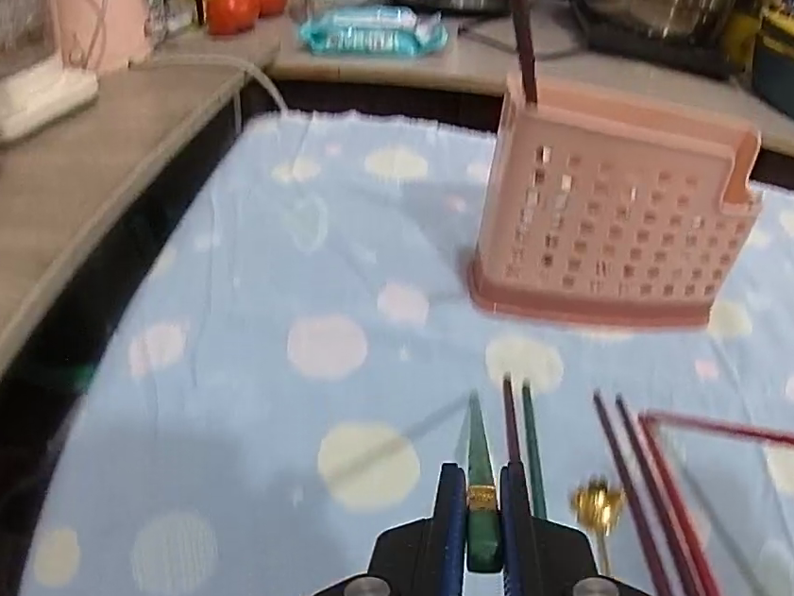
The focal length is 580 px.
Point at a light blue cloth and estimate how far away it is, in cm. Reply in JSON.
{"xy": [273, 412], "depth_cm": 30.4}
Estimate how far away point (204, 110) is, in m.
0.490
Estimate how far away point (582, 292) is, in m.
0.383
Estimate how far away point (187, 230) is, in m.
0.410
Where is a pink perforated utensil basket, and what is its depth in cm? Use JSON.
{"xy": [619, 215], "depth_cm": 34.7}
